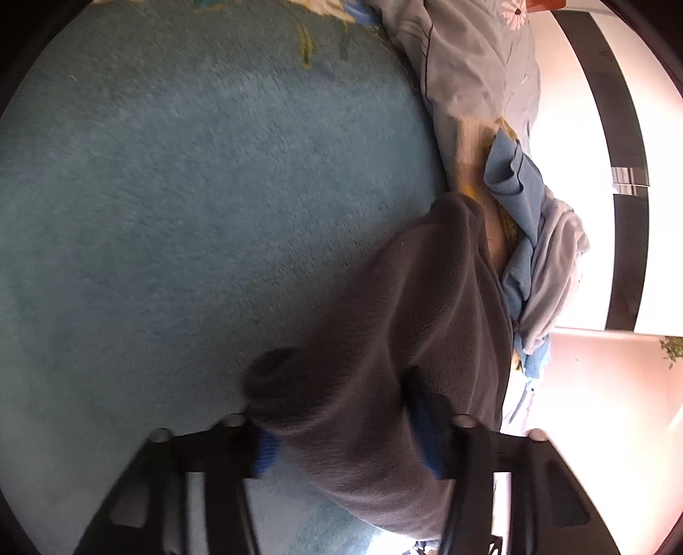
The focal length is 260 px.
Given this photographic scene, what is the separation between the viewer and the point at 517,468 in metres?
0.06

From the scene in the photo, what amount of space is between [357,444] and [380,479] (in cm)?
2.5

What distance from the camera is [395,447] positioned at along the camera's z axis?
0.10m

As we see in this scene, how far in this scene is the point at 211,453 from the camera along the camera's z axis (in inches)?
2.48

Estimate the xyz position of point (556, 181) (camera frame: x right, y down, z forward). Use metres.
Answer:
(1.206, -0.675, 1.031)

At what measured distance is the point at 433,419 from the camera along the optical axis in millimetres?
85

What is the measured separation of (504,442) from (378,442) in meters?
0.05

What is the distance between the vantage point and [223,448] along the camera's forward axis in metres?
0.07

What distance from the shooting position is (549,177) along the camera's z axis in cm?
105.0

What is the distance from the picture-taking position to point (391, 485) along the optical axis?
101mm

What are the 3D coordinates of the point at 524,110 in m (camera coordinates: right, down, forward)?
(0.673, -0.713, 0.625)

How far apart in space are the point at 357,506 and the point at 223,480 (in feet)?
0.28

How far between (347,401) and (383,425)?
0.077ft

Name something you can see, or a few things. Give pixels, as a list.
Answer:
- dark grey fleece garment (427, 308)
- teal patterned blanket (192, 192)

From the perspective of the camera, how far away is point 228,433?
0.07 metres
